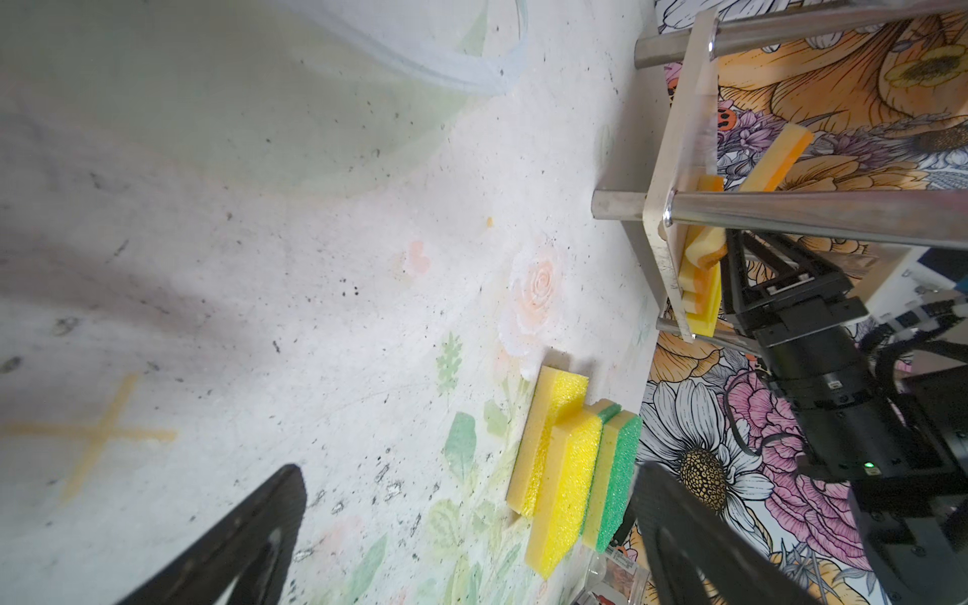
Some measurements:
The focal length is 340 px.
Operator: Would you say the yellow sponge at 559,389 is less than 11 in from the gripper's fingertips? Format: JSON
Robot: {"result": true}
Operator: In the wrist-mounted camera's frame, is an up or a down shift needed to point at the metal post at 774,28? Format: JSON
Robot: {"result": "up"}
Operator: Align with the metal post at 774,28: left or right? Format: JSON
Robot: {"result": "right"}
